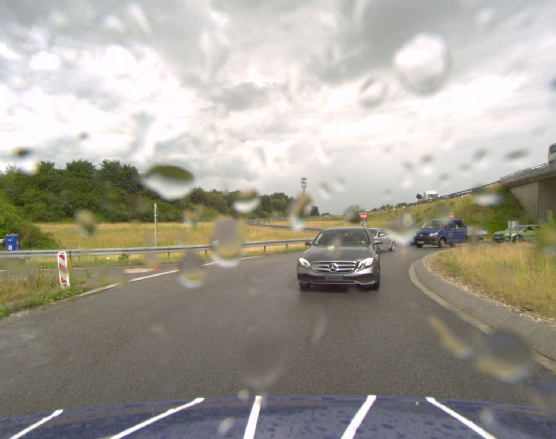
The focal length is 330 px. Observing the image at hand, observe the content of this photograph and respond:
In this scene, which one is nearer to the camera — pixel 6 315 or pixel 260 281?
pixel 6 315

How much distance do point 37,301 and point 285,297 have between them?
5.76 metres

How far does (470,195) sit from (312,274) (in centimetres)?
5672

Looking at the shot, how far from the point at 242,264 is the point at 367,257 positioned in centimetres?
788

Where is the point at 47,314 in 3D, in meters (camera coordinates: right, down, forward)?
(-5.05, 2.07, 6.94)

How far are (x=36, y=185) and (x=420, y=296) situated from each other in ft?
294

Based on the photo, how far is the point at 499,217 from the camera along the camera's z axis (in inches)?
1620

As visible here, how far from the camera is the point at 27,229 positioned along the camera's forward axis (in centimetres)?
2770

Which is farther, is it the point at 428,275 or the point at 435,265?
the point at 435,265

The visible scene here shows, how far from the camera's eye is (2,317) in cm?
603

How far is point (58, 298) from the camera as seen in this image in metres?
7.52

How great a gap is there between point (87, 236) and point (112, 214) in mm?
42192

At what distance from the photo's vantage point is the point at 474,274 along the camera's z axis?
9.08 metres

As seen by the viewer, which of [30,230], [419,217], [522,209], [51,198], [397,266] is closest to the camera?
[397,266]

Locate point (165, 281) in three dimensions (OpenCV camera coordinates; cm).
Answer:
(-362, 198, 1038)

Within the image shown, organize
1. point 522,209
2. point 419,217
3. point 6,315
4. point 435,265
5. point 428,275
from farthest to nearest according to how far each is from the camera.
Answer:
point 419,217, point 522,209, point 435,265, point 428,275, point 6,315

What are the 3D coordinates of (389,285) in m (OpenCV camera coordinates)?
(2.93, 1.77, 9.06)

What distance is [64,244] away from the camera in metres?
33.3

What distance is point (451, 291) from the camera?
701cm

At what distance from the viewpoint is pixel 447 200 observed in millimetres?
67420

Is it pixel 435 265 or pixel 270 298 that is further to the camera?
pixel 435 265

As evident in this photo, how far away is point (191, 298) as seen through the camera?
304 inches

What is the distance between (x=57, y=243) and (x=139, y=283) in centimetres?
2563
